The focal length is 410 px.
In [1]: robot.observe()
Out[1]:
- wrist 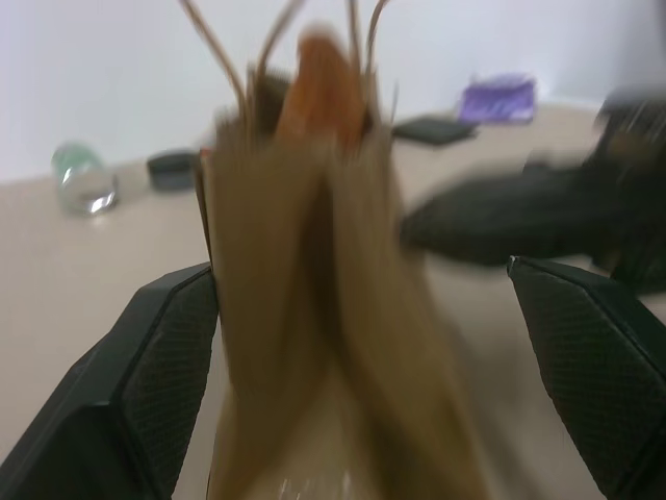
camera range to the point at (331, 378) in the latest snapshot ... 133mm.
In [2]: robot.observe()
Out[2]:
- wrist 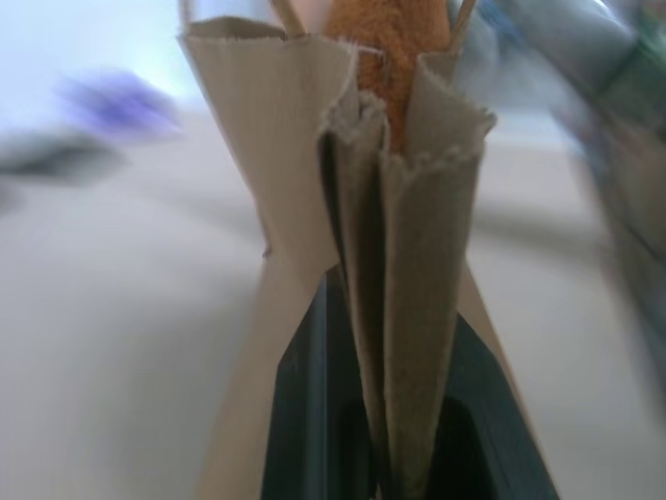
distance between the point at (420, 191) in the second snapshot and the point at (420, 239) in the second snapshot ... 7mm.
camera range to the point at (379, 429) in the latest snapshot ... 61mm.
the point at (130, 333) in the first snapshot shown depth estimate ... 66mm.
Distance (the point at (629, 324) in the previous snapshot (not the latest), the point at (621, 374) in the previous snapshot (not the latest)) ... 8mm.
